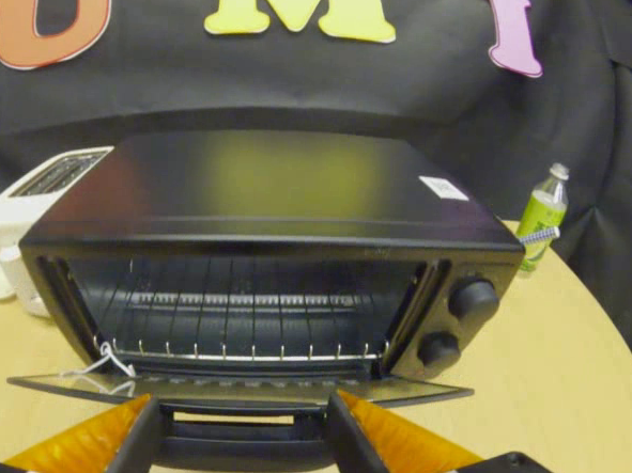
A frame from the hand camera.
is the point at 255,334 closer than 19 inches to the camera
A) Yes B) No
A) Yes
depth from camera for the point at 209,189
A) 14.6 inches B) 5.3 inches C) 3.2 inches D) 8.8 inches
D) 8.8 inches
Length of the straight line joining the point at 255,334 and the point at 205,191?
A) 6.5 inches B) 2.2 inches C) 11.2 inches D) 3.7 inches
A) 6.5 inches
From the camera, how far is the point at 205,191?
A) 8.7 inches B) 14.4 inches
A) 8.7 inches
